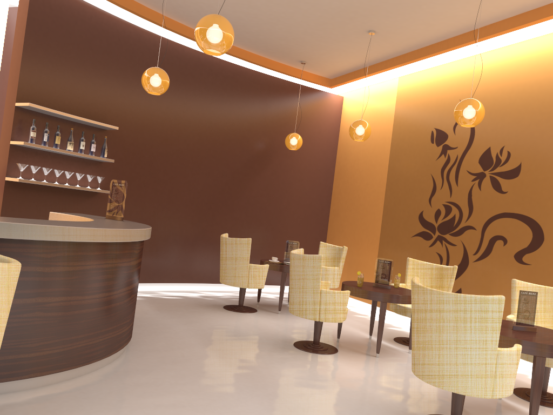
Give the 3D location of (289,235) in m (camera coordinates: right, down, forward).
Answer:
(0.23, 0.51, 8.79)

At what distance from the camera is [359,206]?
8412mm

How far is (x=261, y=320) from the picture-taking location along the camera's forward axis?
6.13m

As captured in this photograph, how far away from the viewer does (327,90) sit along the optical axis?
9.24 metres

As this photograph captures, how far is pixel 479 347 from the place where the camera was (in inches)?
119

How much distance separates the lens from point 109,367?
12.3 feet

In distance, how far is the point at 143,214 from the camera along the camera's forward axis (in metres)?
7.14

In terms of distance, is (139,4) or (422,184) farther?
(422,184)

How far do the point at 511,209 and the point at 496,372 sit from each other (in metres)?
3.30

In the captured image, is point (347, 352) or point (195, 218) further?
point (195, 218)

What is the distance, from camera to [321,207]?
9.10 metres

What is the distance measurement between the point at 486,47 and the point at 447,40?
19.6 inches

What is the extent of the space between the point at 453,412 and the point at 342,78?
6.43m

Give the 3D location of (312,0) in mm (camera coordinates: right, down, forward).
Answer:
(438, -2517, 5836)

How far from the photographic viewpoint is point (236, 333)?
5325 mm

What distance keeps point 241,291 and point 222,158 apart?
244 cm

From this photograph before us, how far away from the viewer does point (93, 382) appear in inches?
135

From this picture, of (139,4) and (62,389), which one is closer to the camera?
(62,389)

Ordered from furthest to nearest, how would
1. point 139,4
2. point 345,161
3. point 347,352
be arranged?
1. point 345,161
2. point 139,4
3. point 347,352

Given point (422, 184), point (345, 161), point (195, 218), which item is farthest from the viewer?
point (345, 161)

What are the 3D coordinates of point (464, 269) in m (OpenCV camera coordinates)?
(2.48, 0.82, 6.32)

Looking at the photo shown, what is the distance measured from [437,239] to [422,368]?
12.5ft

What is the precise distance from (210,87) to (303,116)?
6.30 ft
